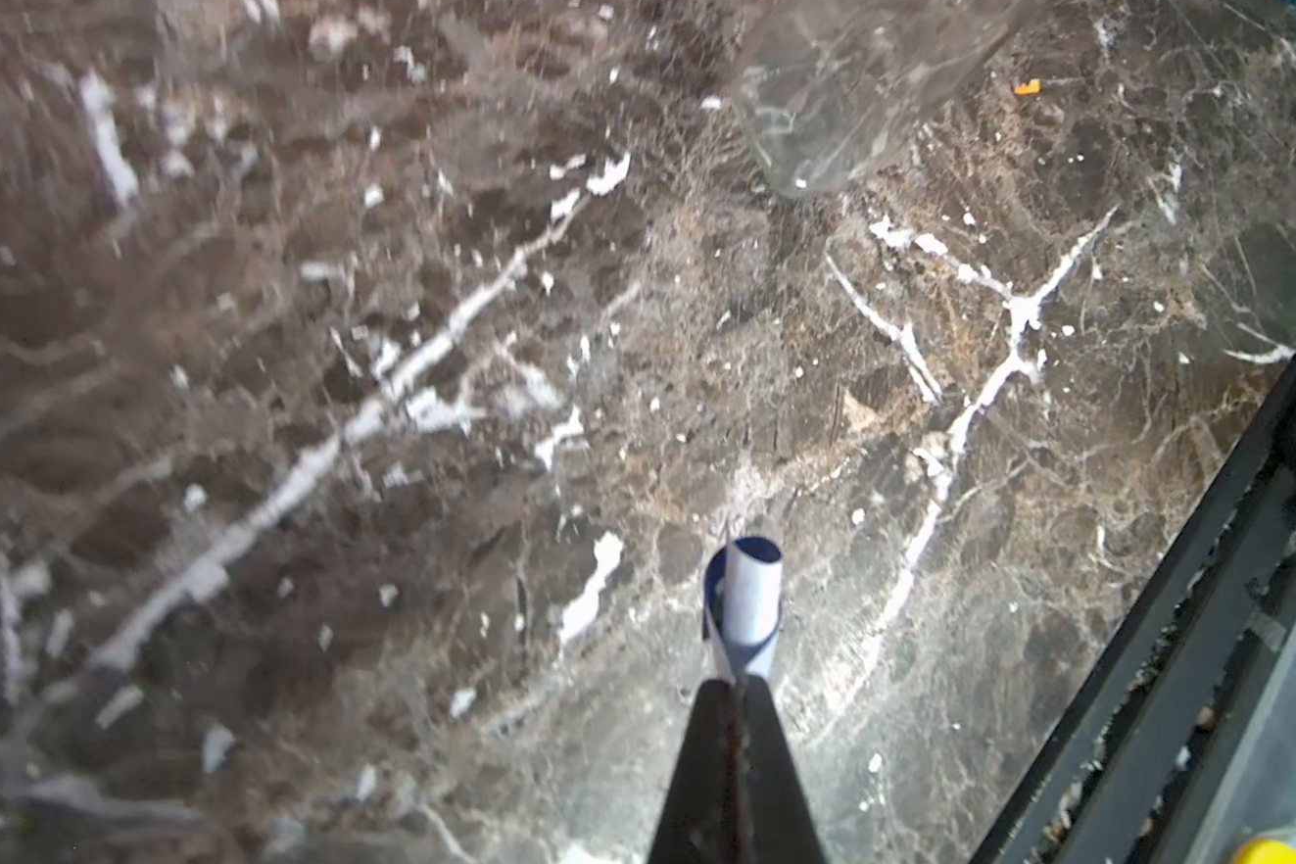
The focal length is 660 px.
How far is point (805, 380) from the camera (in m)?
0.240
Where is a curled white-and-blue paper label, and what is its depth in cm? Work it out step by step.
Location: (747, 604)
Edges: (702, 608), (781, 608)
Apparent span = 781 − 702 = 79 px
Physical span ≈ 1.1 cm
Distance = focal length × physical span / apparent span = 660 × 1.1 / 79 = 9.2 cm
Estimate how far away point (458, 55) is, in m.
0.231
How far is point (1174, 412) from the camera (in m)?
0.305
